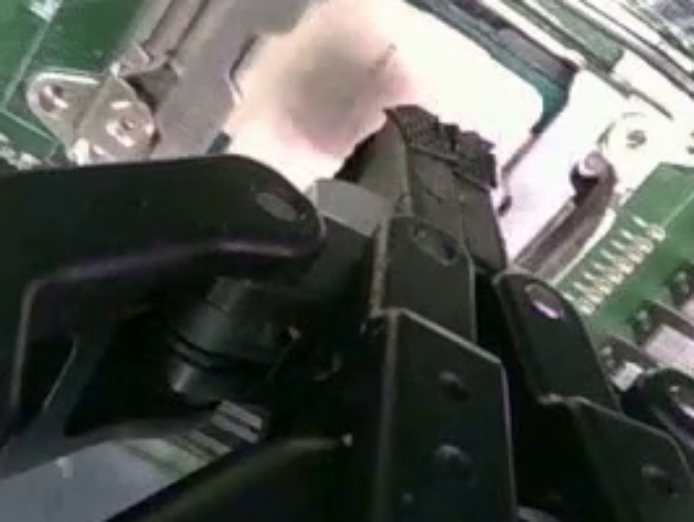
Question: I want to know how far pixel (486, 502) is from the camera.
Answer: around 8.0 centimeters

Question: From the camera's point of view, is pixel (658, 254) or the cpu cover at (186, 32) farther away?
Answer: pixel (658, 254)

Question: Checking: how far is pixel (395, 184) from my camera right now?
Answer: around 13.9 centimeters

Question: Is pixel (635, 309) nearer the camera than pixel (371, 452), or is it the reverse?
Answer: pixel (371, 452)

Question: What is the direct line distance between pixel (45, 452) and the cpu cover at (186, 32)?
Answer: around 8.4 centimeters

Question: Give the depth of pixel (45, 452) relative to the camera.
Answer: around 9.7 centimeters

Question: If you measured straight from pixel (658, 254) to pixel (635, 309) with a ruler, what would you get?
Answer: around 1.2 centimeters

